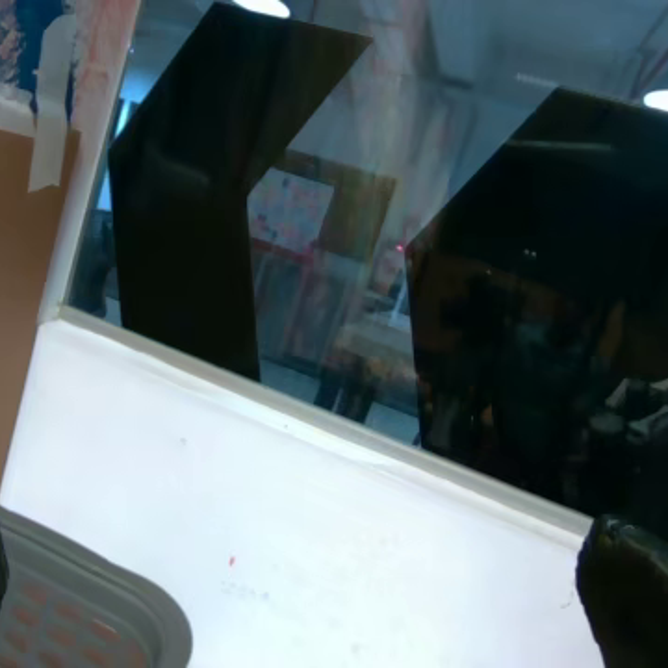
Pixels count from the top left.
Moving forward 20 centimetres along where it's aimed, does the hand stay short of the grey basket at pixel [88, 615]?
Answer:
Yes.
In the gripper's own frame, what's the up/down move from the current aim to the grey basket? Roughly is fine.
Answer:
33 centimetres down.
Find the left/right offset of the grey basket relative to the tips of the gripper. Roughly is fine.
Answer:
16 centimetres left.
